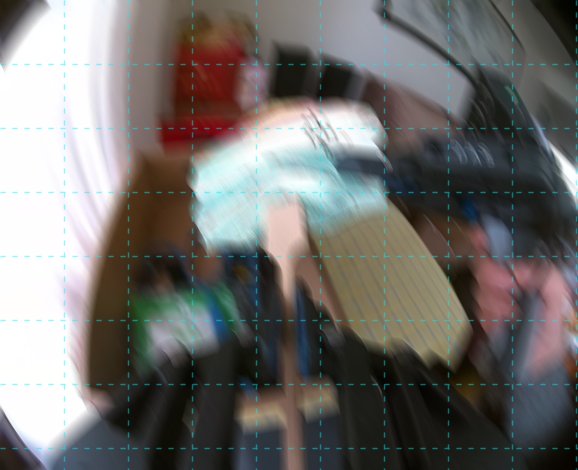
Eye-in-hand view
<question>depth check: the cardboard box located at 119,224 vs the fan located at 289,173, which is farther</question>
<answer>cardboard box</answer>
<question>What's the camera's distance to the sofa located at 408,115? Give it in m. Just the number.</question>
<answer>0.889</answer>
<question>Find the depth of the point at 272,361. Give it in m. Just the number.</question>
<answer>0.069</answer>
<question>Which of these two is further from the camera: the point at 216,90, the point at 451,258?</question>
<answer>point at 451,258</answer>
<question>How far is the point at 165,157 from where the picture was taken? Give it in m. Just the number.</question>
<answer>0.338</answer>
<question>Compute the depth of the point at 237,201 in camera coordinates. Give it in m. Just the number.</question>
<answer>0.177</answer>
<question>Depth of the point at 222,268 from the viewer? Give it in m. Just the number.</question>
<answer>0.315</answer>
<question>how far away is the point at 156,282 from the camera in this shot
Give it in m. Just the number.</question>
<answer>0.267</answer>
